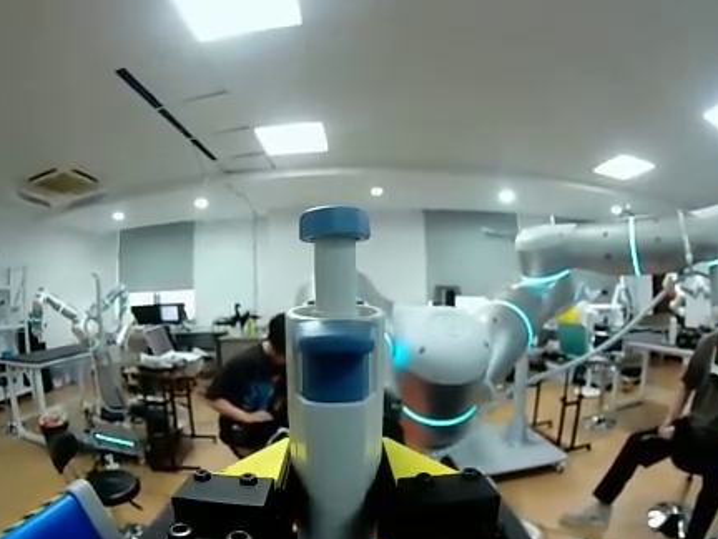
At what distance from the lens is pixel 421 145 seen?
3395 mm

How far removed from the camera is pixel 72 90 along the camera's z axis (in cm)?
154.3

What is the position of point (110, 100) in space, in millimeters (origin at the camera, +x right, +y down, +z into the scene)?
(-1704, -1270, 1836)

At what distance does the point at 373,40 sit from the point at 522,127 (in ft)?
5.55

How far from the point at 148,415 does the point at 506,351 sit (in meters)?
2.50

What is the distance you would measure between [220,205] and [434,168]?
9.601 ft

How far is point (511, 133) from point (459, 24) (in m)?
1.62

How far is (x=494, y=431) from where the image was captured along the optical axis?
2.42 metres

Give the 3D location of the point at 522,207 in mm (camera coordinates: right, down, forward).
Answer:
(2651, -1059, 5251)

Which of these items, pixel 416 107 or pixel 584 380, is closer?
pixel 416 107

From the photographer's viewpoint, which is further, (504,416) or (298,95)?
(504,416)

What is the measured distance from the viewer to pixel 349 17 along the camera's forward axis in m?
1.55

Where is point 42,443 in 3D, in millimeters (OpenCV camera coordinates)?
(-2685, 1392, 1800)

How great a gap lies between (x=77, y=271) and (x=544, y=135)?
6.45 meters

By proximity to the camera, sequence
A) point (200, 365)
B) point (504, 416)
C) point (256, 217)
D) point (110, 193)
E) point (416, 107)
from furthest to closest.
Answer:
1. point (256, 217)
2. point (110, 193)
3. point (504, 416)
4. point (416, 107)
5. point (200, 365)

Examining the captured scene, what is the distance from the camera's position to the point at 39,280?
3381 mm

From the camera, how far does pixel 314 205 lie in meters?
5.15

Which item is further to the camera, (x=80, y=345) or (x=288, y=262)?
(x=288, y=262)

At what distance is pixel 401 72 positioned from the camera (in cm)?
211.6

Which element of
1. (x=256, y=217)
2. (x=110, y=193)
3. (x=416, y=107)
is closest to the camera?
(x=416, y=107)

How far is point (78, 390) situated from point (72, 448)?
363.3 centimetres

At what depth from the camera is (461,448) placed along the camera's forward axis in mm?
2183

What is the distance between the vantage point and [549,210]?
210.87 inches
